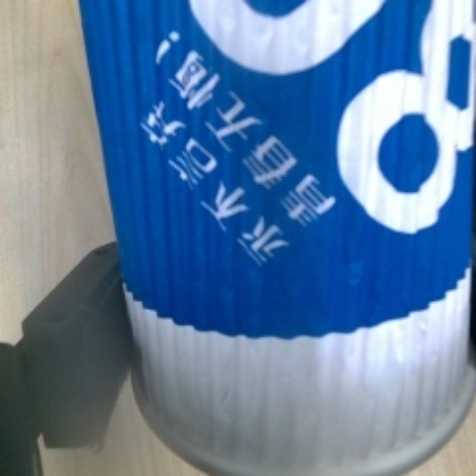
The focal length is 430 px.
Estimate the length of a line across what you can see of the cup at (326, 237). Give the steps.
Physical size ≈ 4.7 cm
Opposite edges: (118, 237), (471, 237)
Size in pixels = 471 - 118 = 353 px
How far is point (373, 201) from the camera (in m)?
0.046
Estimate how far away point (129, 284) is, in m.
0.061
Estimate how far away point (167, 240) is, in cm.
5.1
